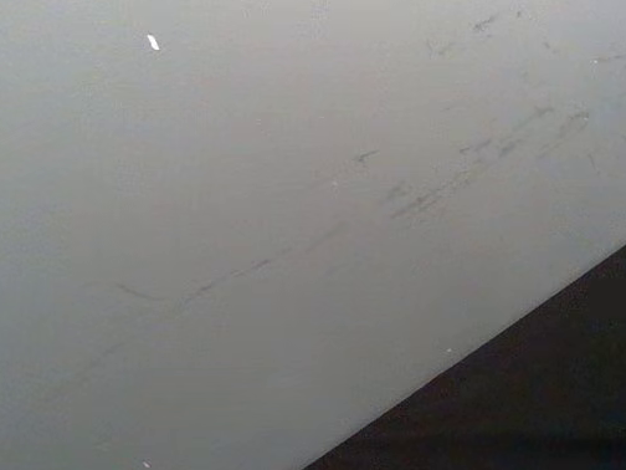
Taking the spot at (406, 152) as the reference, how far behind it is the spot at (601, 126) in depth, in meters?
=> 0.074 m
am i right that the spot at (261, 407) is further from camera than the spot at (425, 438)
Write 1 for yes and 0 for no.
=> 1
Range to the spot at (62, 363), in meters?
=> 0.342 m
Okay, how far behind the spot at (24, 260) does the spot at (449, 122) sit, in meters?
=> 0.104 m
